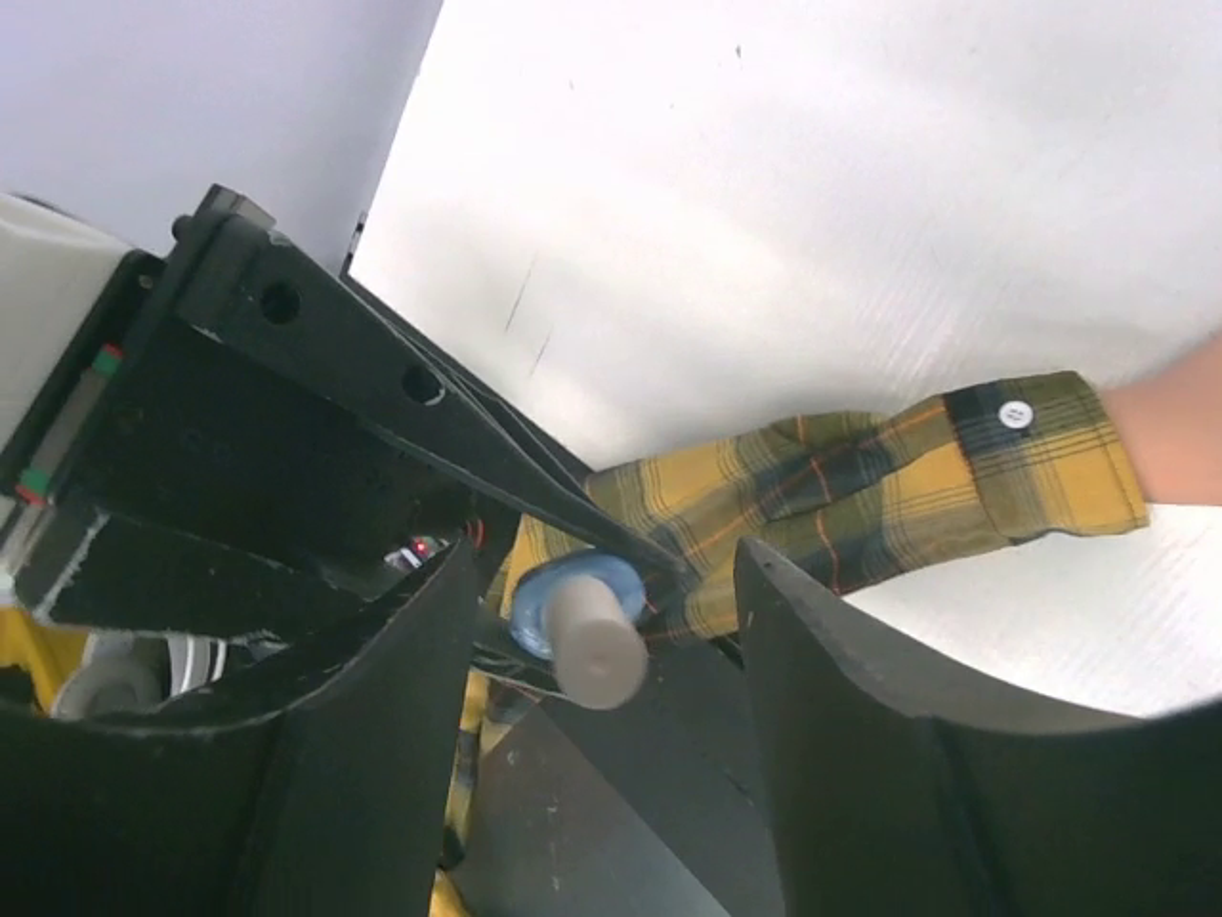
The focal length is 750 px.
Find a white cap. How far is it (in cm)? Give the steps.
Pixel: (600, 658)
Endpoints: (554, 665), (627, 621)
Apparent size = √((627 − 554)² + (665 − 621)²) = 85 px
Physical size ≈ 1.7 cm
Distance = focal length × physical size ÷ apparent size = 750 × 1.7 ÷ 85 = 15.0 cm
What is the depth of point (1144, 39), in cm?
32.5
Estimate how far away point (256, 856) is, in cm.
6.2
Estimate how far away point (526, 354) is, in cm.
54.2
